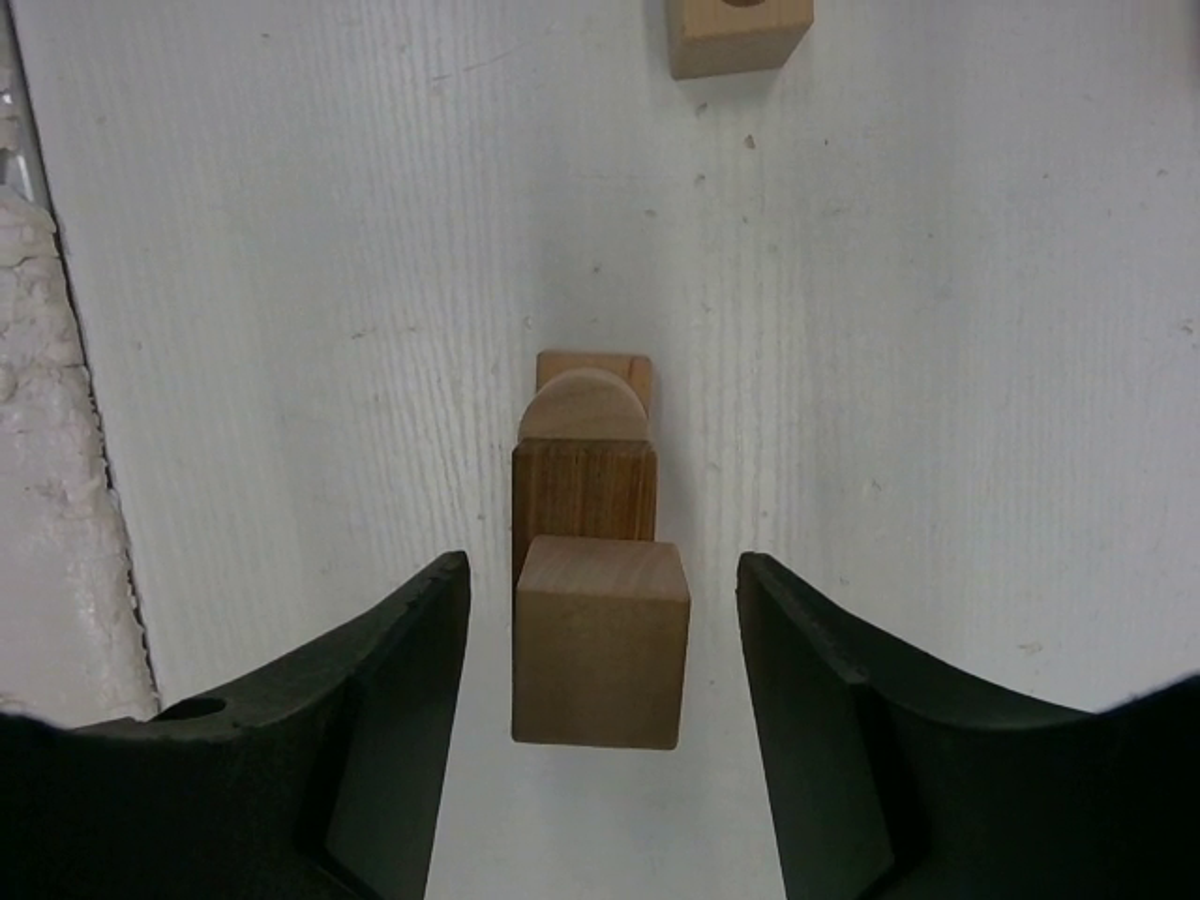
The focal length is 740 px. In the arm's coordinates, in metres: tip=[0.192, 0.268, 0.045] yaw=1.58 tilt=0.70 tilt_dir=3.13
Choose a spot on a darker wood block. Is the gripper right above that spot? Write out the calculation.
Darker wood block: pixel (585, 492)
Spot straight below the gripper: (608, 550)
Error right in the image ≈ -0.004 m
Error up in the image ≈ 0.011 m
Image right, in the arm's axes = (cos(yaw), sin(yaw)) = (cos(1.58), sin(1.58)) = (-0.009, 1.000)
Image up, in the arm's axes = (-sin(yaw), cos(yaw)) = (-1.000, -0.009)
Move = error right * image right + error up * image up = -0.004 * (-0.009, 1.000) + 0.011 * (-1.000, -0.009) = (-0.011, -0.004) m
Goal = tip + move = (0.192, 0.268) + (-0.011, -0.004) = (0.181, 0.264) m
Distance to move = sqrt((-0.011)^2 + (-0.004)^2) = 0.012 m
Lined up (within 0.02 m)? 0.012 < 0.02, so yes
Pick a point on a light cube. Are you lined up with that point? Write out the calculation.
Light cube: pixel (600, 638)
Spot straight below the gripper: (608, 550)
Error right in the image ≈ -0.001 m
Error up in the image ≈ -0.006 m
Image right, in the arm's axes = (cos(yaw), sin(yaw)) = (cos(1.58), sin(1.58)) = (-0.009, 1.000)
Image up, in the arm's axes = (-sin(yaw), cos(yaw)) = (-1.000, -0.009)
Move = error right * image right + error up * image up = -0.001 * (-0.009, 1.000) + (-0.006) * (-1.000, -0.009) = (0.006, -0.001) m
Goal = tip + move = (0.192, 0.268) + (0.006, -0.001) = (0.198, 0.267) m
Distance to move = sqrt(0.006^2 + (-0.001)^2) = 0.006 m
Lined up (within 0.02 m)? 0.006 < 0.02, so yes
